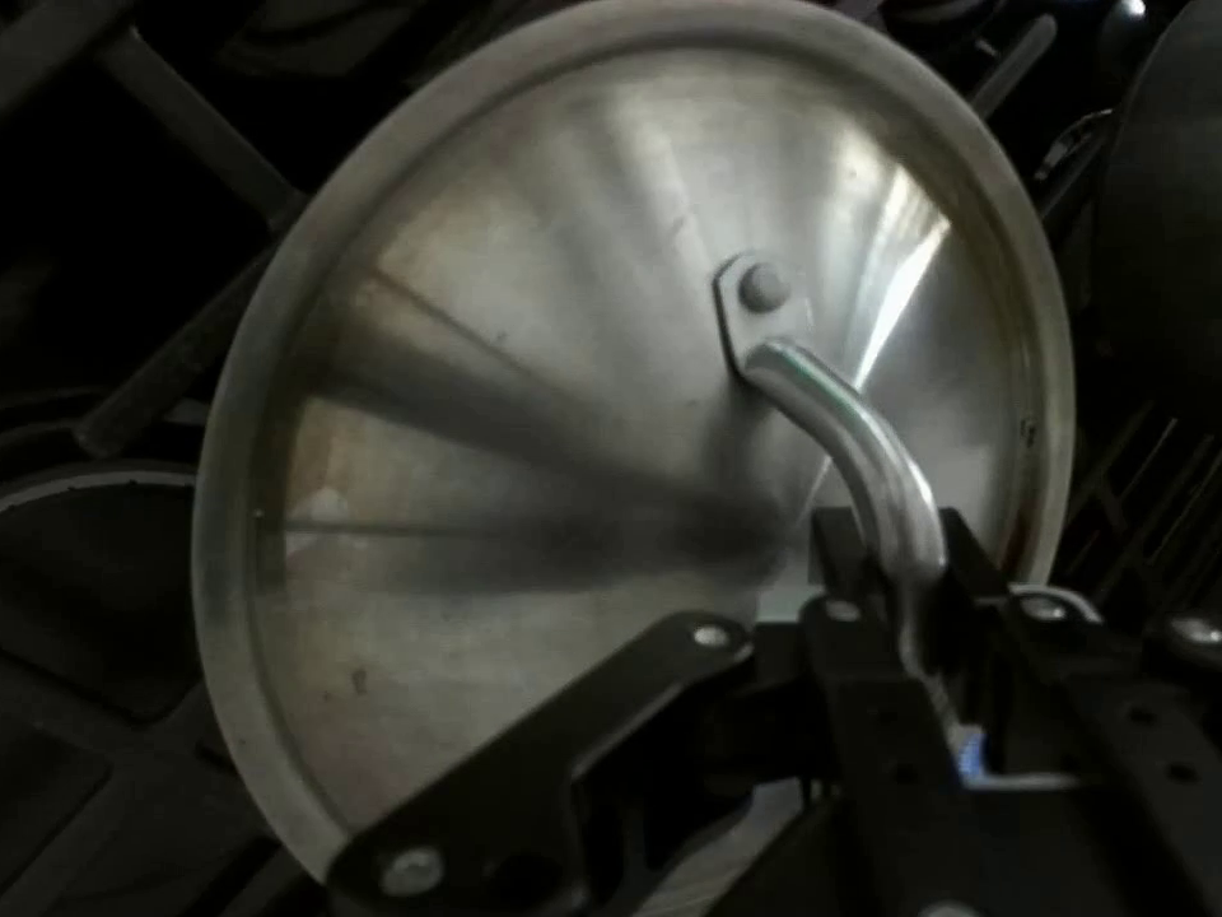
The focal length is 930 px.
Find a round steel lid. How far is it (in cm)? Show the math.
Position in the image: (507, 479)
Opposite edges: (194, 546), (1027, 201)
Size in the image = √((1027 - 194)² + (546 - 201)²) = 902 px
Real size ≈ 16.6 cm
Depth = focal length · real size / size in the image = 930 · 16.6 / 902 = 17.1 cm
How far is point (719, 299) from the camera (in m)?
0.163
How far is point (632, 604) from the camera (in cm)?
16.7
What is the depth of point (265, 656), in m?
0.150
